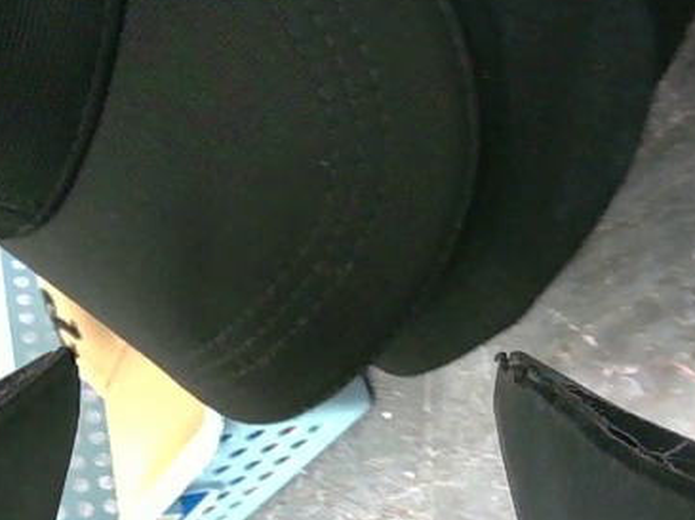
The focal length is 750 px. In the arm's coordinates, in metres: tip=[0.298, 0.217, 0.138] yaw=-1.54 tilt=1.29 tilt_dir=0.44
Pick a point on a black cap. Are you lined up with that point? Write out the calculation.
Black cap: pixel (296, 100)
Spot straight below the gripper: (347, 381)
Error right in the image ~ 0.020 m, after correcting for the viewing angle (in raw pixels, the point is left of the landing spot)
Error up in the image ~ 0.048 m
Image right, in the arm's axes = (cos(yaw), sin(yaw)) = (cos(-1.54), sin(-1.54)) = (0.031, -1.000)
Image up, in the arm's axes = (-sin(yaw), cos(yaw)) = (1.000, 0.031)
Move = error right * image right + error up * image up = 0.020 * (0.031, -1.000) + 0.048 * (1.000, 0.031) = (0.049, -0.019) m
Goal = tip + move = (0.298, 0.217) + (0.049, -0.019) = (0.347, 0.198) m
Distance to move = sqrt(0.049**2 + (-0.019)**2) = 0.053 m
Lined up (within 0.02 m)? 0.053 >= 0.02, so no
